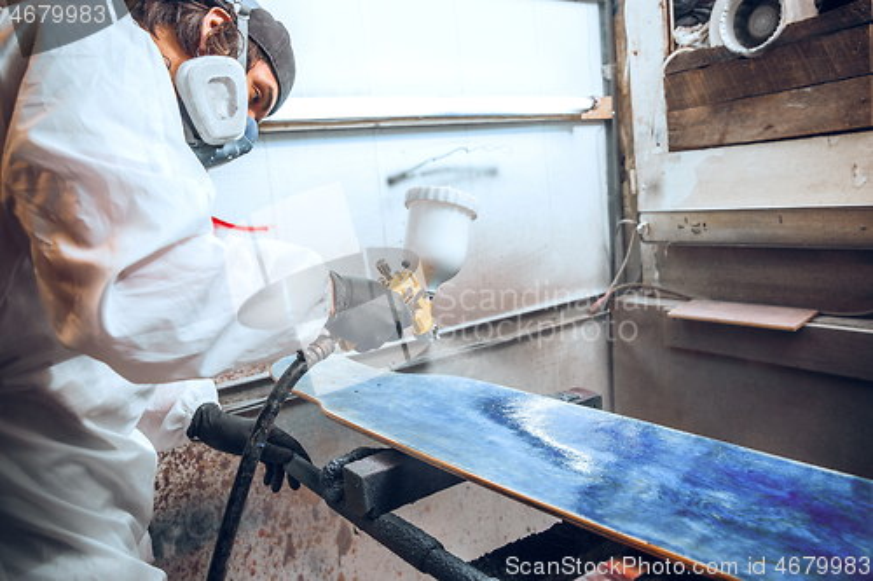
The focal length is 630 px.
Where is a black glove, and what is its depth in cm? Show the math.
Position in the image: (238, 437)
Opposite edges: (194, 416), (309, 461)
Size in pixels = √((309 - 194)² + (461 - 416)²) = 123 px
Physical size ≈ 20.6 cm
Distance from the camera = focal length × physical size / size in pixels = 630 × 20.6 / 123 = 105.5 cm
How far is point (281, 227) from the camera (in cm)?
135.3
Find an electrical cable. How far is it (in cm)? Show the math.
Position in the image: (620, 269)
Opposite edges: (594, 313), (634, 222)
Size in pixels = √((634 - 594)² + (313 - 222)²) = 99 px
Physical size ≈ 30.5 cm
Distance from the camera = focal length × physical size / size in pixels = 630 × 30.5 / 99 = 194.1 cm
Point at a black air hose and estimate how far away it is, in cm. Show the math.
Position in the image: (252, 466)
Opposite edges: (208, 580), (299, 351)
Size in pixels = √((299 - 208)² + (580 - 351)²) = 246 px
Physical size ≈ 35.0 cm
Distance from the camera = focal length × physical size / size in pixels = 630 × 35.0 / 246 = 89.6 cm
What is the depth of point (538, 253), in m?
1.79
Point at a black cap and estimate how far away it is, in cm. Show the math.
Position in the image: (274, 49)
Opposite edges: (261, 9), (287, 96)
Size in pixels = √((287 - 261)² + (96 - 9)²) = 91 px
Physical size ≈ 13.1 cm
Distance from the camera = focal length × physical size / size in pixels = 630 × 13.1 / 91 = 90.7 cm
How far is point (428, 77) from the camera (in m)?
1.53
